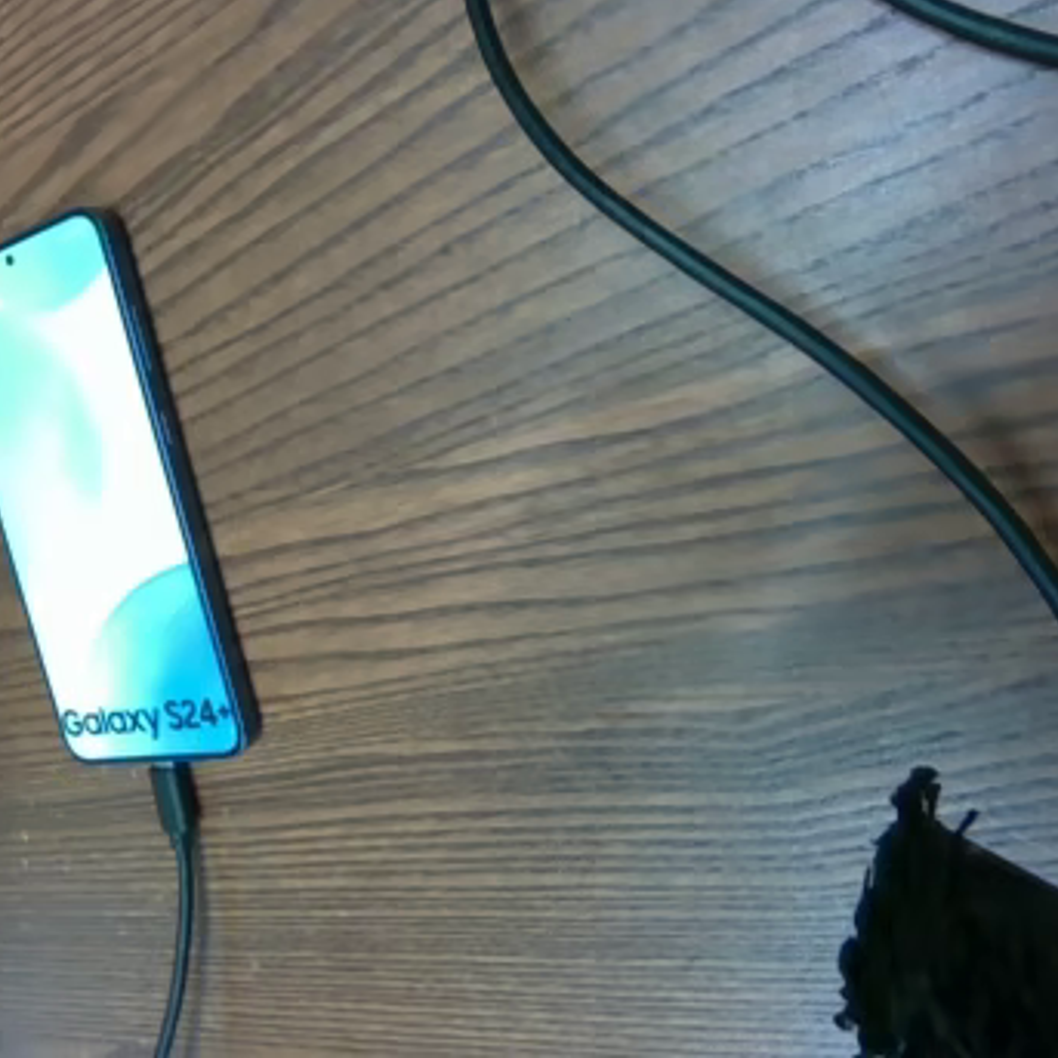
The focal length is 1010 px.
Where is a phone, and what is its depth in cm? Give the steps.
Position in the image: (50, 343)
Edge pixels: (22, 240), (172, 758)
Span in pixels = sqrt((172 - 22)^2 + (758 - 240)^2) = 539 px
True span ≈ 15.6 cm
Depth = focal length * true span / span in pixels = 1010 * 15.6 / 539 = 29.2 cm
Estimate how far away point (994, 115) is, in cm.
17.9
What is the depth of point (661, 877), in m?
0.239
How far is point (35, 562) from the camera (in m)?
0.308
